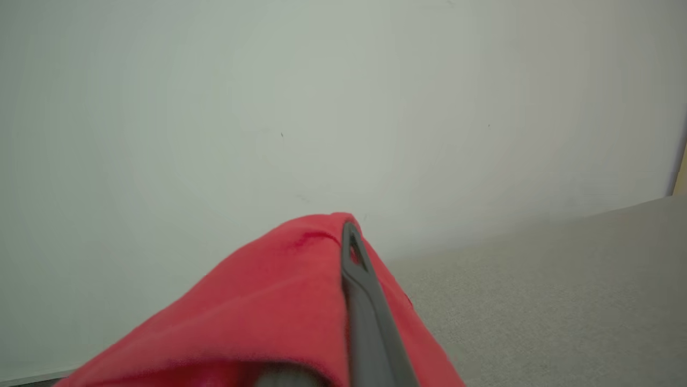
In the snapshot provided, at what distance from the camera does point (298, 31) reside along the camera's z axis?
1.781ft

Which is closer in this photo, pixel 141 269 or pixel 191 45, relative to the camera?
pixel 191 45

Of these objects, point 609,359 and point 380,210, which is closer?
point 609,359

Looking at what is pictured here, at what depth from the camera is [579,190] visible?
798 mm

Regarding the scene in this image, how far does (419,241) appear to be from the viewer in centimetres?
75.8

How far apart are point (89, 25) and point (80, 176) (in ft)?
1.003

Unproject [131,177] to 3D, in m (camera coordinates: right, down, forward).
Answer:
(-0.472, -0.080, 0.572)

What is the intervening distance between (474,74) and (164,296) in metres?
0.962

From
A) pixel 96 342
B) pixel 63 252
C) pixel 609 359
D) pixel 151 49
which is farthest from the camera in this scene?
pixel 96 342

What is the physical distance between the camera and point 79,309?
2.097 feet

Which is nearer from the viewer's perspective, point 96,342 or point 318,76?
point 318,76

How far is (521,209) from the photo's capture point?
2.568 feet

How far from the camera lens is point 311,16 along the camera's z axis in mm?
538

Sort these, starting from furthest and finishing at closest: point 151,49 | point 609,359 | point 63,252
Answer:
point 63,252 → point 151,49 → point 609,359

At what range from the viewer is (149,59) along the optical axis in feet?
1.677

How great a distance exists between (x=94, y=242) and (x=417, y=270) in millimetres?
730

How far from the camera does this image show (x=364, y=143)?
0.640 m

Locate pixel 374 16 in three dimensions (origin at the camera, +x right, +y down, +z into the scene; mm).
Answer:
(66, -422, 556)

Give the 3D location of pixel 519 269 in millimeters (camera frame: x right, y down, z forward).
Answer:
(265, 85, 390)

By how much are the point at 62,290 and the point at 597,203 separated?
1.569m

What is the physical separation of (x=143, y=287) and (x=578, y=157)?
1.264 m

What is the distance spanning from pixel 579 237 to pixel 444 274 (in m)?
0.258

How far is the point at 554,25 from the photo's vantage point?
0.620 metres
